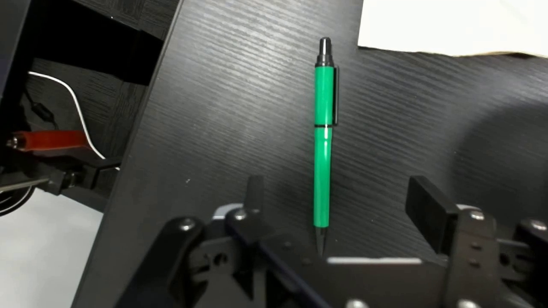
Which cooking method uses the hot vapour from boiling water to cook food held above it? Steaming
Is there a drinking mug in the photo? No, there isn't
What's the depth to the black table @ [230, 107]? 21.1cm
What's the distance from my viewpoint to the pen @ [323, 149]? 20.1cm
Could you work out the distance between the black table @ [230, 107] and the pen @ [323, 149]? 6.8cm
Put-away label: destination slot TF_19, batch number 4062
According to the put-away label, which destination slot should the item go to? TF_19
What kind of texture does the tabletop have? It has a fine, wood-grain-like pattern of lines.
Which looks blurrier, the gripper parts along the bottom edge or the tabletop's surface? The gripper parts
